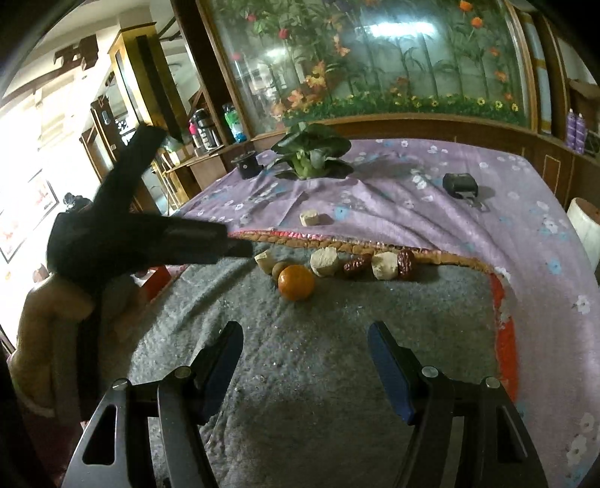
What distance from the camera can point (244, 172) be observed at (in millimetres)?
562

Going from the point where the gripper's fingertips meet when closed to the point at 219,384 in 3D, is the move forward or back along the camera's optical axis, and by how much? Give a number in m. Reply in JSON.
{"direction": "back", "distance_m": 0.054}

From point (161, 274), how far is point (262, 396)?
0.817 ft

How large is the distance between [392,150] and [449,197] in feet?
0.837

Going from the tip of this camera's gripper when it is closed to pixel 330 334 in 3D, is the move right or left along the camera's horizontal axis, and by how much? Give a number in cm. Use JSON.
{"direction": "right", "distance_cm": 2.2}

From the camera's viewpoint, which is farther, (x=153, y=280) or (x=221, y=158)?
(x=221, y=158)

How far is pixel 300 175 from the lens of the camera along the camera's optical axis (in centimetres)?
42.3

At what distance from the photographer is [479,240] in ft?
0.660

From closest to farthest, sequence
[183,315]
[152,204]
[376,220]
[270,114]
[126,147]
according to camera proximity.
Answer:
[126,147], [183,315], [376,220], [270,114], [152,204]

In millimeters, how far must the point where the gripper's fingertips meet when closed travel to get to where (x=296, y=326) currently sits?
67

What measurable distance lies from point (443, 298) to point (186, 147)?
2219mm

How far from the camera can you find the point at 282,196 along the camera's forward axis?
1.343ft

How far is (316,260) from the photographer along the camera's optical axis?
0.223 meters

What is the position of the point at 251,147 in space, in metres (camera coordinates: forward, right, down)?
(1.413, -0.350, -0.816)

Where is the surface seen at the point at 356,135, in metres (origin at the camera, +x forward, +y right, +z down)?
(1.096, 0.295, -0.718)

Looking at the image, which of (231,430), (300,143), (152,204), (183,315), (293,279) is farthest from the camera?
(152,204)

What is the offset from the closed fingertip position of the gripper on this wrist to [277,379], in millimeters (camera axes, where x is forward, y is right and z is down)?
(32, -20, 50)

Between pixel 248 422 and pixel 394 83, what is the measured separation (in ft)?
4.538

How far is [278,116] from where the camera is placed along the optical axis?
4.075 ft

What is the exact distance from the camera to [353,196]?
0.340m

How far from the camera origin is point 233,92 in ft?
3.809

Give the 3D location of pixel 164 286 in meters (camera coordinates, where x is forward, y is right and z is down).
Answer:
(0.294, -0.201, 0.030)

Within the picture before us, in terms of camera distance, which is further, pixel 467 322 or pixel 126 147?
pixel 467 322

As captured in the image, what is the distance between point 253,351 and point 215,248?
9.8 cm

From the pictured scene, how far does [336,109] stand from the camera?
1.076m

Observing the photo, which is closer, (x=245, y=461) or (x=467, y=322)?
(x=245, y=461)

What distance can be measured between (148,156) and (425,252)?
24.2 centimetres
